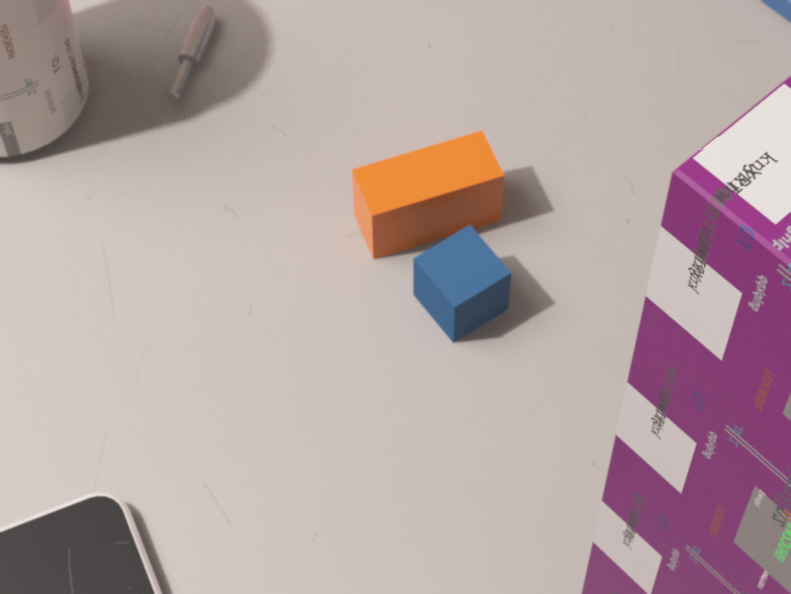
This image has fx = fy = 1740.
1. Estimate the distance between the camera and the plug at (193, 48).
A: 13.9 cm
B: 67.1 cm
C: 147.4 cm
D: 30.6 cm
B
2. At what distance from the camera does the block at (461, 283) appear?
A: 59.5 cm
B: 91.9 cm
C: 25.0 cm
D: 38.5 cm
A
3. What's the distance from my viewpoint to pixel (165, 176)?
A: 65.0 cm
B: 142.1 cm
A
4. So how far is pixel (165, 176) from pixel (468, 319)?
A: 23.8 cm
B: 13.1 cm
B
5. Pixel (235, 435) from the plug at (193, 48), distance?
A: 16.5 cm
B: 4.8 cm
C: 8.9 cm
D: 2.6 cm
A
6. Which has the lower depth value, pixel (786, 366) or pixel (493, 181)?
A: pixel (493, 181)
B: pixel (786, 366)
B
